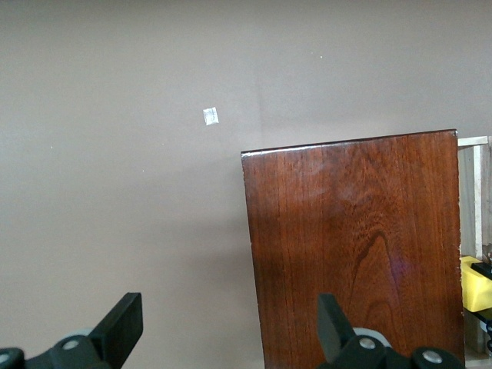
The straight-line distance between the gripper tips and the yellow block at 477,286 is 0.38 meters.
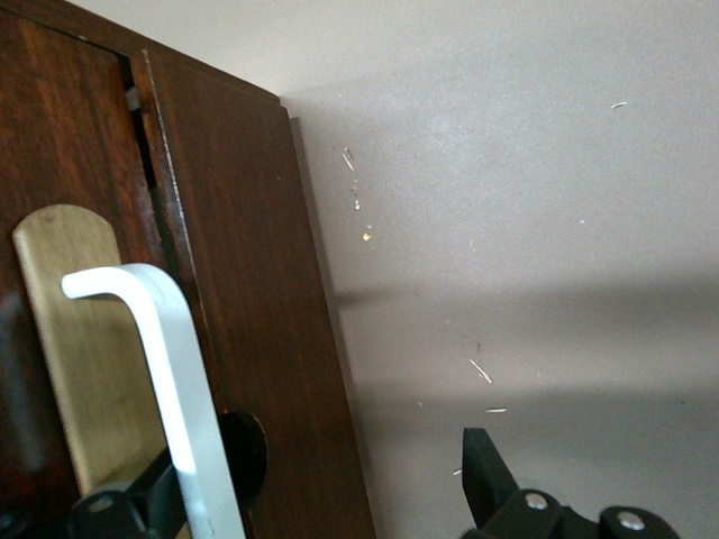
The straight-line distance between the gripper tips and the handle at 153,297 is 0.09 meters.
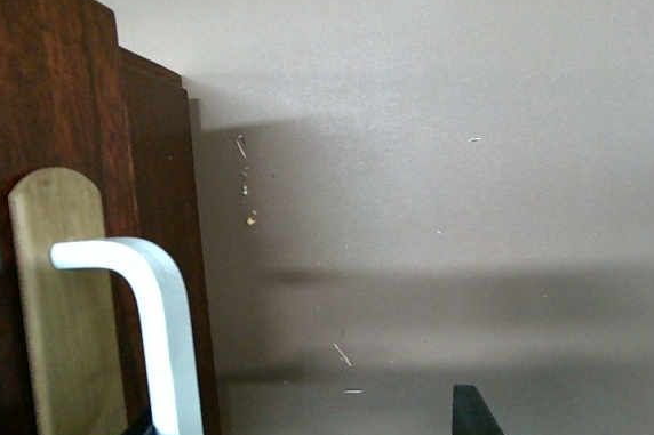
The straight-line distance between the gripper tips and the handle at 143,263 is 0.08 meters.
